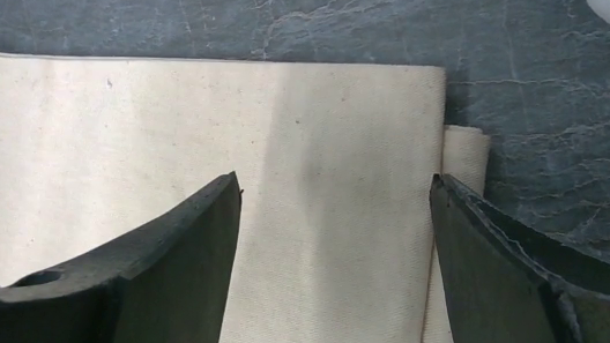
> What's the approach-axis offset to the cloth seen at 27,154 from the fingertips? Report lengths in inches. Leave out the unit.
2.1
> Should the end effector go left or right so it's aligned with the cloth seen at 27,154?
left
